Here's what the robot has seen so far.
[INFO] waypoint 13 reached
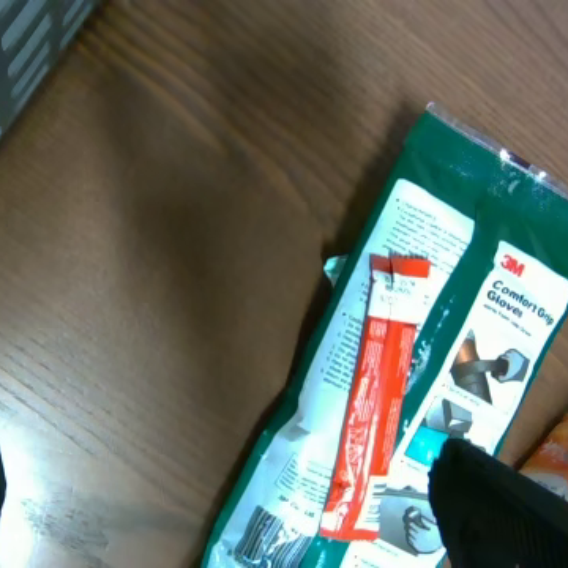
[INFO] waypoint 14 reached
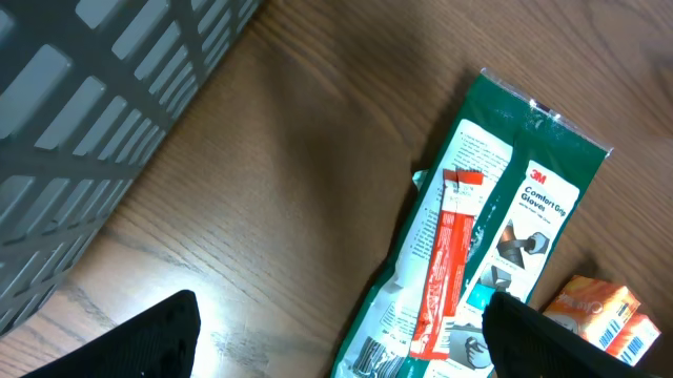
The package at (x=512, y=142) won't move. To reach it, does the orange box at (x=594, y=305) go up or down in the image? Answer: up
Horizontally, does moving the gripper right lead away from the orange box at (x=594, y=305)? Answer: nope
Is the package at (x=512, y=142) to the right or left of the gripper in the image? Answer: right
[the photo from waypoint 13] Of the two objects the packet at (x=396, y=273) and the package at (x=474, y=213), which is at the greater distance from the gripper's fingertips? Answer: the package
